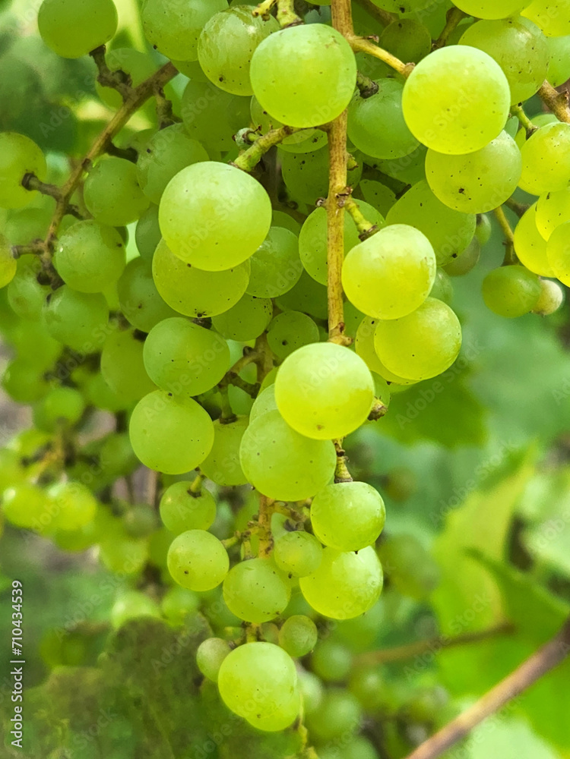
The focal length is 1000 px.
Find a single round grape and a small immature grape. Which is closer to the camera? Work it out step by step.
Single round grape: pixel (456, 99), depth ≈ 13.5 cm
Small immature grape: pixel (197, 560), depth ≈ 17.1 cm
Comparison: 13.5 < 17.1
Closer: single round grape
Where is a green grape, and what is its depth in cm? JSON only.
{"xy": [214, 215], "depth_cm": 13.5}
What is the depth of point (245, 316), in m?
0.172
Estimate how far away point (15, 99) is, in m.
0.232
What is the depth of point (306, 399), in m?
0.129
